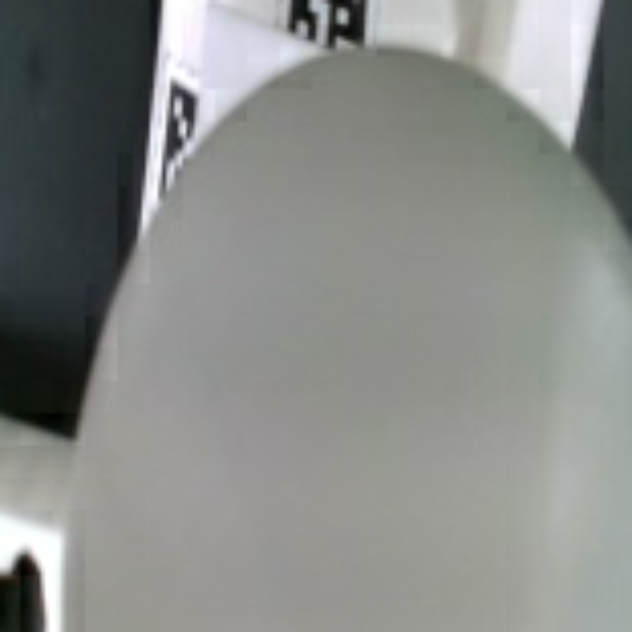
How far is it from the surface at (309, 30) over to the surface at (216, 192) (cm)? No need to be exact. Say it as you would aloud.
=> Ten centimetres.
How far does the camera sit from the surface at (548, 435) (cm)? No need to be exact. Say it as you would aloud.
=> Six centimetres.
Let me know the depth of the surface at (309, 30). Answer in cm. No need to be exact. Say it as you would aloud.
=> Sixteen centimetres.
